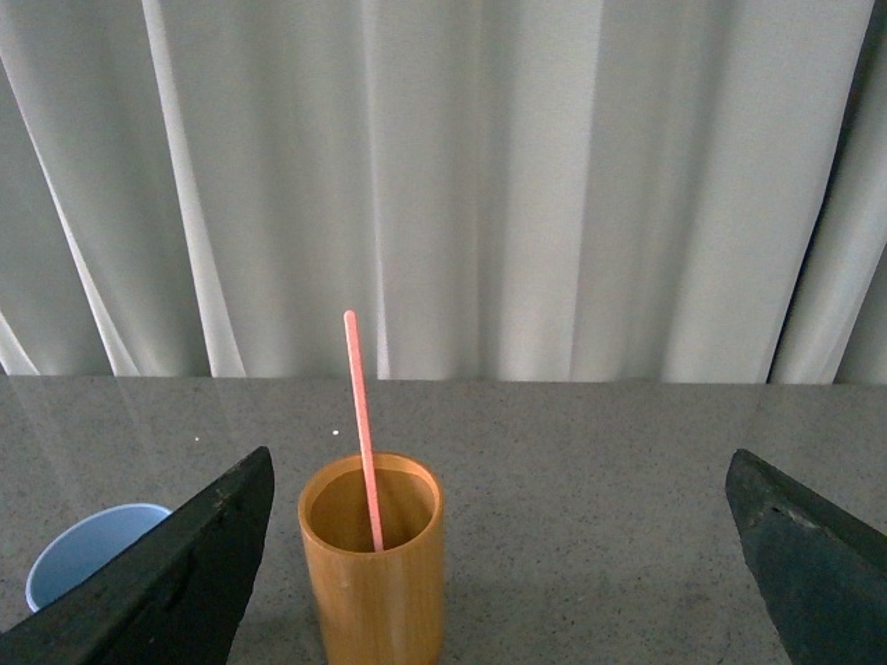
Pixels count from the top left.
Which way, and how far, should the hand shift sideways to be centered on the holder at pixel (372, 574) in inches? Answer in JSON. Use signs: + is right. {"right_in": -1.8}
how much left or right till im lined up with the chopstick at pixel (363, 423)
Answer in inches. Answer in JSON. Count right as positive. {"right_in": -2.2}
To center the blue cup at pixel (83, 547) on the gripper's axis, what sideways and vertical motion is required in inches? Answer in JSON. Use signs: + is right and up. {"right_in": -8.9, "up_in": -8.0}
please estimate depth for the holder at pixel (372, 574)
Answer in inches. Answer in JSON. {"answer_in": 11.1}
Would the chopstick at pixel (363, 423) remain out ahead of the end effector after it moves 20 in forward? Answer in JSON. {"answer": false}
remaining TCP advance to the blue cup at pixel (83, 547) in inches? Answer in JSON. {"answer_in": 5.7}
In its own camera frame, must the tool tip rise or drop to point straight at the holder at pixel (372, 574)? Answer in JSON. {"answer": "down"}
